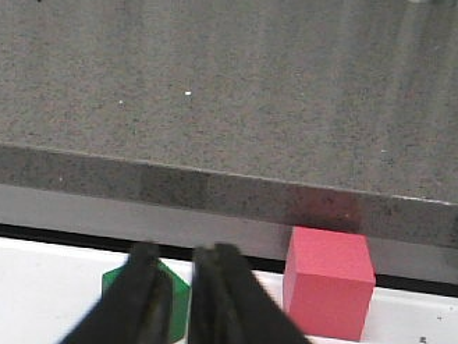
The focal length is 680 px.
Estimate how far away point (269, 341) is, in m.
0.08
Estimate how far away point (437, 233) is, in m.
0.57
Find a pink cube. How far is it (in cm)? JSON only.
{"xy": [329, 272], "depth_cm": 51.7}
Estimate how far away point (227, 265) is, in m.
0.11
